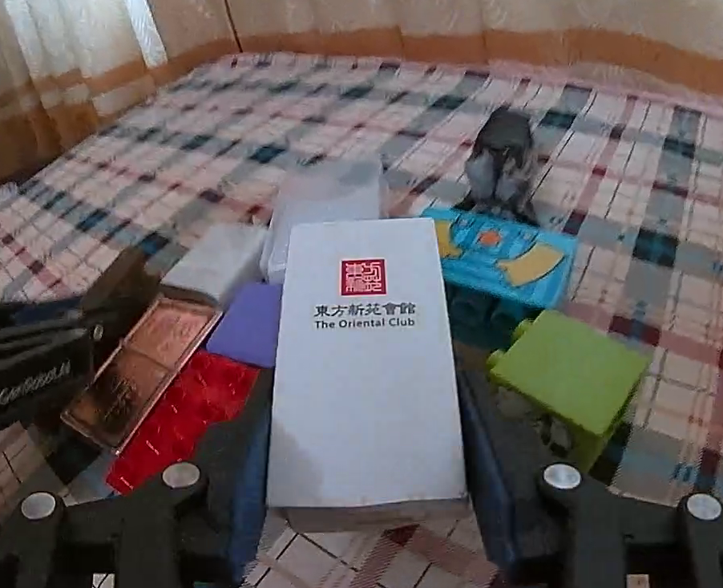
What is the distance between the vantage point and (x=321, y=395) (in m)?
0.105

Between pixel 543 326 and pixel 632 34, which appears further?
pixel 632 34

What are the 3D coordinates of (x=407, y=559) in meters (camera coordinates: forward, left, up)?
(0.130, -0.013, -0.079)

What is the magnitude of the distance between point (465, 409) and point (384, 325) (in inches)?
1.07

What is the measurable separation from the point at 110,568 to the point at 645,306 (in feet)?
0.648

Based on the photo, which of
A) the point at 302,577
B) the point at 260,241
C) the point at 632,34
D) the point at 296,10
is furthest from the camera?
the point at 296,10

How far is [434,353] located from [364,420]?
2.2 centimetres

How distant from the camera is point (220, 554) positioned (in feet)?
0.219

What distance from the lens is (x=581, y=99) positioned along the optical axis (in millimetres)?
309

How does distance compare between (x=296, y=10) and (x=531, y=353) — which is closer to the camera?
(x=531, y=353)

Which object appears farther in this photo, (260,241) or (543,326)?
(260,241)

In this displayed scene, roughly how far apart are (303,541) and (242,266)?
12.1cm

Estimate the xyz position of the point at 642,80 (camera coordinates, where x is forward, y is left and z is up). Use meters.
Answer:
(0.319, -0.225, 0.166)

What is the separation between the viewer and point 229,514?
0.243 feet

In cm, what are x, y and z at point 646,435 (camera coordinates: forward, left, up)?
(14.0, -9.5, -4.9)

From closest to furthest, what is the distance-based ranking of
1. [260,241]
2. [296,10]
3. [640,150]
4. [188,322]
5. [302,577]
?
[302,577]
[188,322]
[260,241]
[640,150]
[296,10]

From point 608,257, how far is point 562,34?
24.1cm

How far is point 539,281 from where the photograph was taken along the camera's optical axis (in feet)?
0.518

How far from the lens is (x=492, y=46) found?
1.197 feet

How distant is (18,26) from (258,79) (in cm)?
69.2

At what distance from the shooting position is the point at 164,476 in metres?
0.078

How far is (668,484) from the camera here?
125 millimetres

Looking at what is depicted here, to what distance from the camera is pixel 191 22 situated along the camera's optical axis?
1.696 ft
